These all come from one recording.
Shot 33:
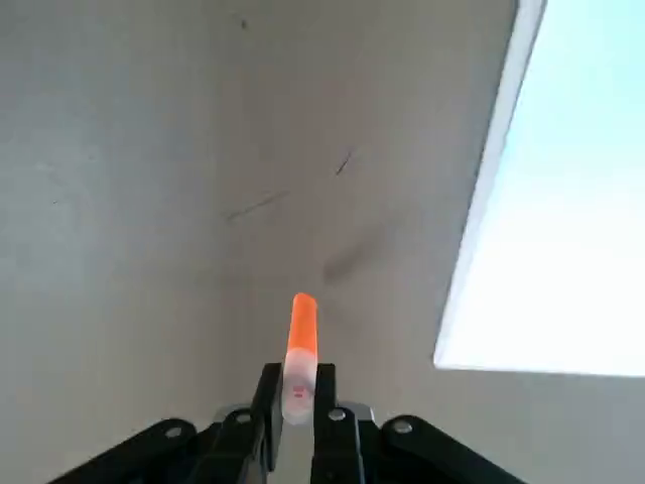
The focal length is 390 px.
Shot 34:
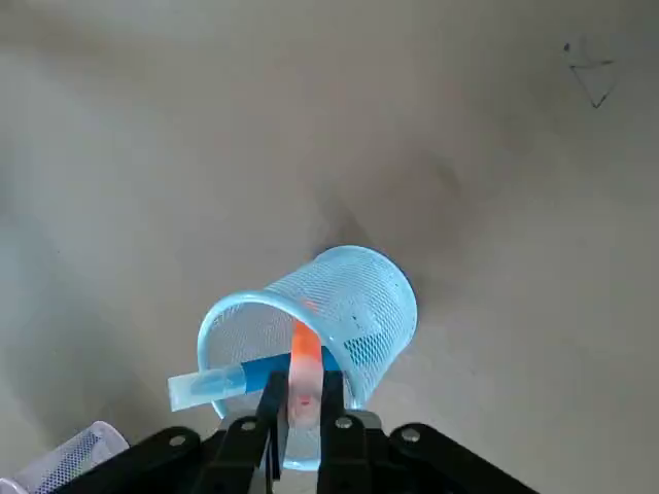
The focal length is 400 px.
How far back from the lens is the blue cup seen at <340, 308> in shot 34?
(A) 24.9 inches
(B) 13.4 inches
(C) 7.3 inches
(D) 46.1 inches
C
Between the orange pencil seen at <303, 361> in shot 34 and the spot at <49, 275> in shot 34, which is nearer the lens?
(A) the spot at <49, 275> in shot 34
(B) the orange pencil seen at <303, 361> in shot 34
B
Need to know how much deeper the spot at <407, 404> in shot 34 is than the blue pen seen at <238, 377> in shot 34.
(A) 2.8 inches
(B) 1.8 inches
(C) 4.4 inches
A
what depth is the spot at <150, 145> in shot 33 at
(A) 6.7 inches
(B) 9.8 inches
B
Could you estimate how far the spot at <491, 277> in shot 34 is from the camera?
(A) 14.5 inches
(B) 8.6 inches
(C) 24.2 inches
B
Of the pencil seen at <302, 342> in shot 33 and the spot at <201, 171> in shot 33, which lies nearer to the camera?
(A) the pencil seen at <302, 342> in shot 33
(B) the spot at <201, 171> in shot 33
A
